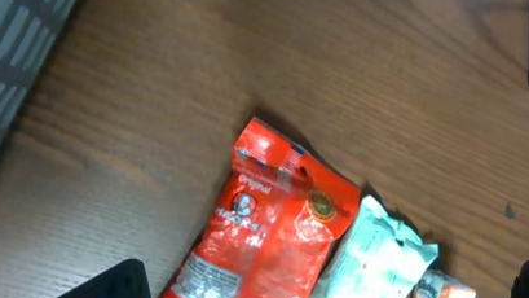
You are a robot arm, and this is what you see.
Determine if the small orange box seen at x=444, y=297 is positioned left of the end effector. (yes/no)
No
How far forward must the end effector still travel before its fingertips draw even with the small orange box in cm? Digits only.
17.3
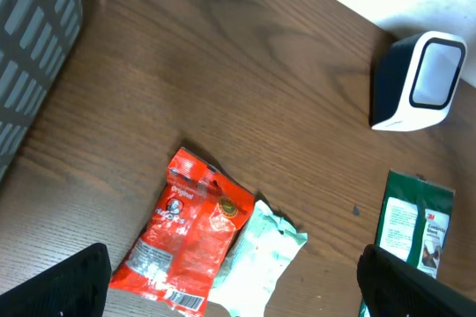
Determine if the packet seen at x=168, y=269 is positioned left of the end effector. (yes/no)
Yes
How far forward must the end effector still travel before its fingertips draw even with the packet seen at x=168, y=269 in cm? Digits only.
14.5
